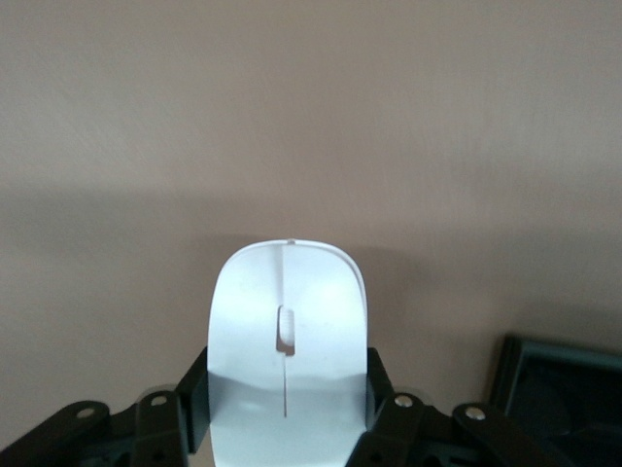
(1) Can you measure the white mouse located at <288, 331> to pixel <307, 444>?
Solution: 39 mm.
(2) Can you measure pixel <464, 108> to pixel <519, 299>?
Solution: 95 mm.
(3) Can you measure pixel <369, 251> to pixel <492, 184>?
Solution: 65 mm.
(4) Can you measure pixel <3, 316> to pixel <185, 267>?
Solution: 97 mm.
(5) depth from camera for pixel <519, 299>
Solution: 181 mm.
